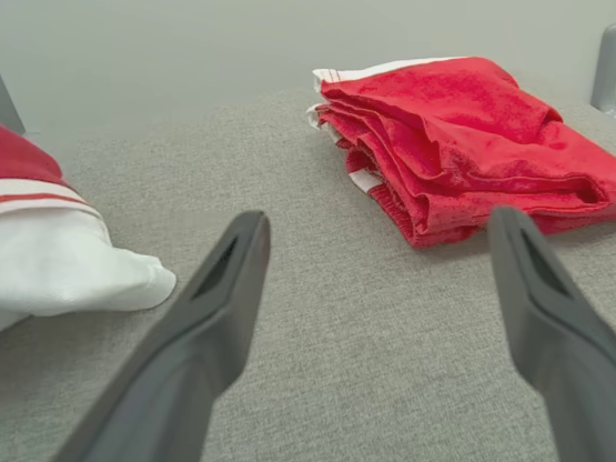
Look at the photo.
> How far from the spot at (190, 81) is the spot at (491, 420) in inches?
27.0
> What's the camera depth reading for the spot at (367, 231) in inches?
11.9
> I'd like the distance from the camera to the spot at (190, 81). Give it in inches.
31.1
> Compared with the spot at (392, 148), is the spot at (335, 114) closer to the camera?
No.
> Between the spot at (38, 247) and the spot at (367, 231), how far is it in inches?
6.3
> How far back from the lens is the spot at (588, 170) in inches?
10.6
